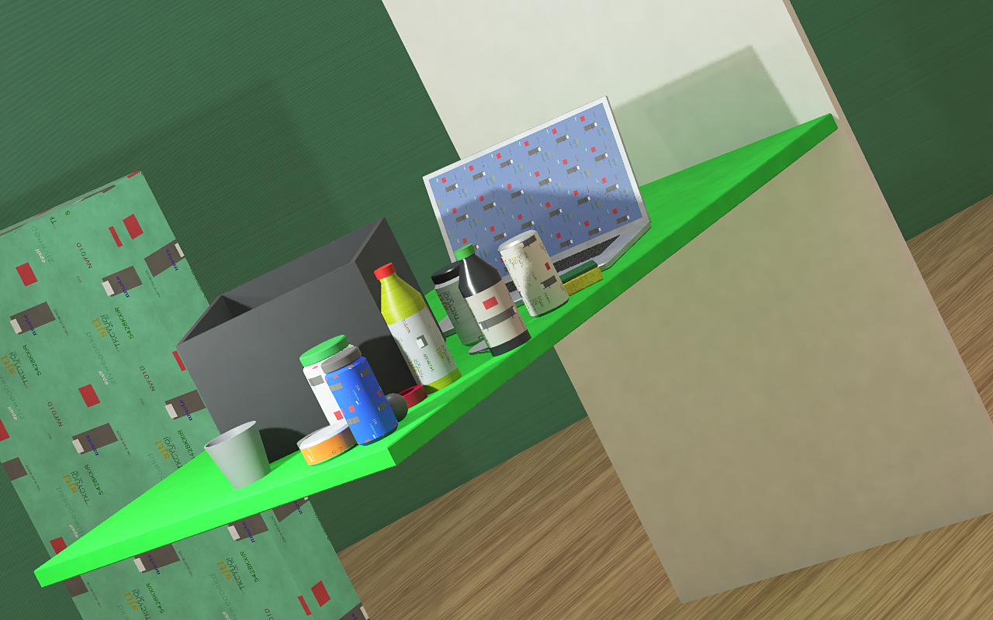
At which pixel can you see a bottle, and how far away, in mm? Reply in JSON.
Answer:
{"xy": [490, 303], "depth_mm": 5521}

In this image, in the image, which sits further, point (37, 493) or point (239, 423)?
point (37, 493)

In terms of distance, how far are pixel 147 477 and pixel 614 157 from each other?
142.9cm

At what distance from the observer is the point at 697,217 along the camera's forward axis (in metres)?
5.961

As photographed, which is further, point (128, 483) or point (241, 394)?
point (128, 483)

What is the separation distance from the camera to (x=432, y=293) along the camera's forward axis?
6.556 metres

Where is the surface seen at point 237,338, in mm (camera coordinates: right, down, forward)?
(-385, 42, 5562)

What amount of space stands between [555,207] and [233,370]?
0.782 metres

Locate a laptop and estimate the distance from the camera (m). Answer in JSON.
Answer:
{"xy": [544, 194], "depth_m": 6.133}

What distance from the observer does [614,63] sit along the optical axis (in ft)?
21.426

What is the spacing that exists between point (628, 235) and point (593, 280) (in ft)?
0.845

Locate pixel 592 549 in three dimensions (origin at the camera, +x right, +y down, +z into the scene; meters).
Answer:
(0.197, 0.493, 7.699)

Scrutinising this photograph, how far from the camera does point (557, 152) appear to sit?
6.123m

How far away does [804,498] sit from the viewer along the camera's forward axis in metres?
6.673

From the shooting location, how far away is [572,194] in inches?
240.59

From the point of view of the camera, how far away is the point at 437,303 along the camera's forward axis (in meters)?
6.403

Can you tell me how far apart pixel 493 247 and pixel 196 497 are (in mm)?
807

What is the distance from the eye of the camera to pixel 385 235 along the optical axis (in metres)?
5.850

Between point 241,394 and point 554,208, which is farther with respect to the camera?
point 554,208
